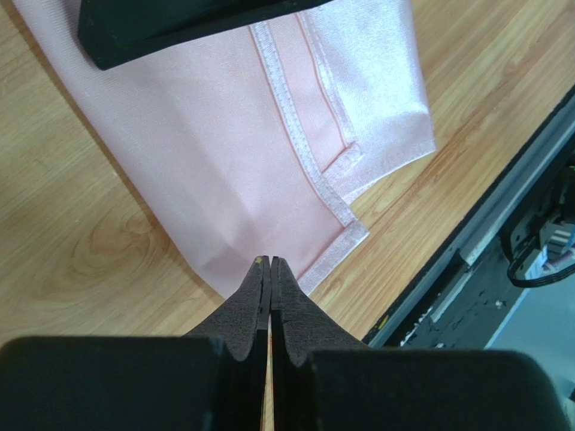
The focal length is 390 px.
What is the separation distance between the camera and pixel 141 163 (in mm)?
145

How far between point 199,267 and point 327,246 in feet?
0.250

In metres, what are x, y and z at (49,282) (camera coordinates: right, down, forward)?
(-0.086, 0.024, 0.137)

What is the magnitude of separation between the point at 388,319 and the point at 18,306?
0.230 m

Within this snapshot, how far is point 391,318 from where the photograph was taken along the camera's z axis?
0.286 meters

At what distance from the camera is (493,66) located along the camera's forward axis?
275mm

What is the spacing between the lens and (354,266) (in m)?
0.239

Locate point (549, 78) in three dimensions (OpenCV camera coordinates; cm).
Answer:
(21.8, -11.4, 33.1)

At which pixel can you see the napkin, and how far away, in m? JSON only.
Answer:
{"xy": [244, 153], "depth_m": 0.173}

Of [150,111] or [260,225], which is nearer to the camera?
[150,111]

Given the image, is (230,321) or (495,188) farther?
(495,188)

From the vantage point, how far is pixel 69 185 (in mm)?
133

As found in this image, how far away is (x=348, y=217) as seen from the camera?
21.9 cm

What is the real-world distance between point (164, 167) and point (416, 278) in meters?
0.213

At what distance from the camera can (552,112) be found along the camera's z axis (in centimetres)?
35.2

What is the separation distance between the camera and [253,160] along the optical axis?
0.177 meters

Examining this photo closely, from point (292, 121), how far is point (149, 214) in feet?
0.257

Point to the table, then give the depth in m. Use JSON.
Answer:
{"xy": [1, 206], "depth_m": 0.122}
